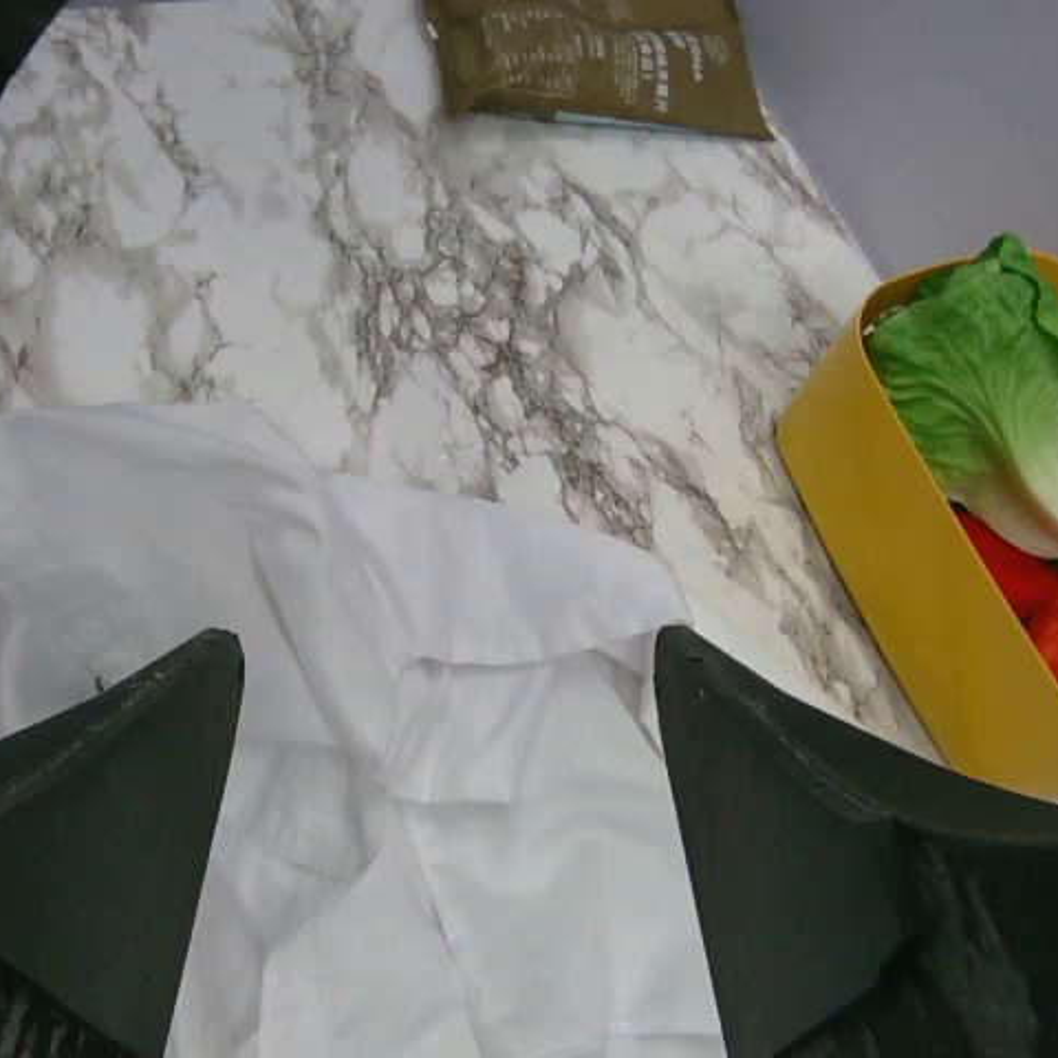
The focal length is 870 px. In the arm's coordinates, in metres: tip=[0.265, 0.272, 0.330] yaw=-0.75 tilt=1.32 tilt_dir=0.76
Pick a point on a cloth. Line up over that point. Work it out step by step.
Cloth: at (446, 876)
Going straight down, the gripper lands at: (322, 838)
Offset right in the image: about 0.057 m
Offset up in the image: about -0.018 m
Image right, in the arm's axes = (cos(yaw), sin(yaw)) = (cos(-0.75), sin(-0.75)) = (0.732, -0.682)
Image up, in the arm's axes = (-sin(yaw), cos(yaw)) = (0.682, 0.732)
Move = offset right * image right + offset up * image up = 0.057 * (0.732, -0.682) + (-0.018) * (0.682, 0.732) = (0.029, -0.052) m
New position = tip + move = (0.265, 0.272) + (0.029, -0.052) = (0.294, 0.220) m
Length of the move = sqrt(0.029^2 + (-0.052)^2) = 0.060 m
Lined up to begin with (within 0.02 m)? 0.060 >= 0.02, so no
